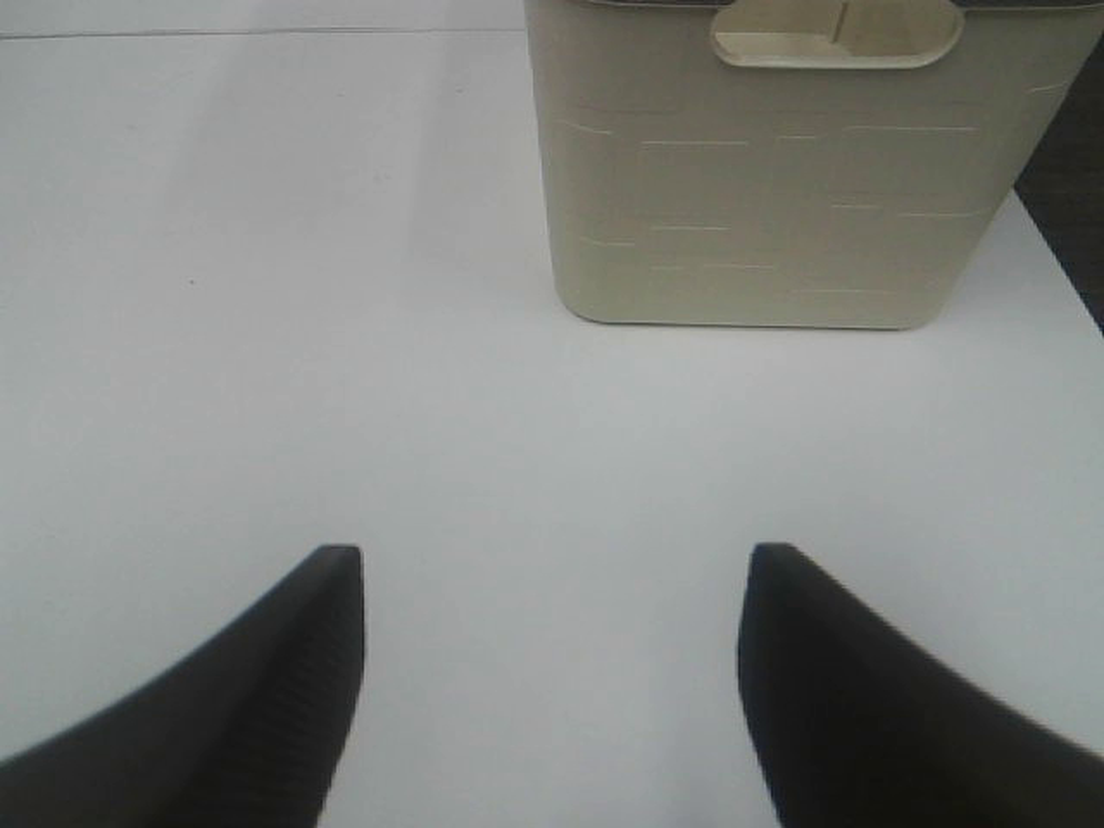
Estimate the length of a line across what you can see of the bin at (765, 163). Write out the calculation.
Real span ≈ 21.7 cm
Opposite edges: (544, 164), (1023, 164)
Span in the image = 1023 − 544 = 479 px
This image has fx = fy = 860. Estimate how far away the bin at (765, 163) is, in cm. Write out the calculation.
Depth = focal length × real span / span in the image = 860 × 21.7 / 479 = 39.0 cm
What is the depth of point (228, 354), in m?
0.477
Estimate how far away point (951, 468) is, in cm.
42.9
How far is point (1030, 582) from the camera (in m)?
0.390
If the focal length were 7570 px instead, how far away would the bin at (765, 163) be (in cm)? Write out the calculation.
Depth = focal length × real span / span in the image = 7570 × 21.7 / 479 = 342.9 cm
